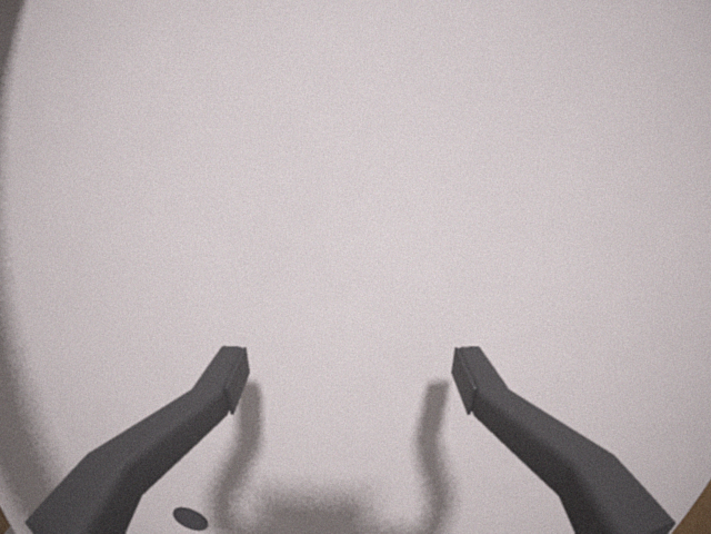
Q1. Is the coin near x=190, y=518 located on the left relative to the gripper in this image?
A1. Yep

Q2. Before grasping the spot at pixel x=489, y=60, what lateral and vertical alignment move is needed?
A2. About 49 mm right and 101 mm up.

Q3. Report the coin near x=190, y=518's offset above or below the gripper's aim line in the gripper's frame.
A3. Target offset 135 mm down.

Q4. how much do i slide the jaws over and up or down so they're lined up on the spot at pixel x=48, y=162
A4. Shift it 132 mm left and 72 mm up.

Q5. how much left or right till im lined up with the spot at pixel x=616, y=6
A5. My estimate is 109 mm right.

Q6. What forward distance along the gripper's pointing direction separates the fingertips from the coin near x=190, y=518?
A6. Approx. 18 mm.

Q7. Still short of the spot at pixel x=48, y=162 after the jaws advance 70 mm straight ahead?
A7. Nope

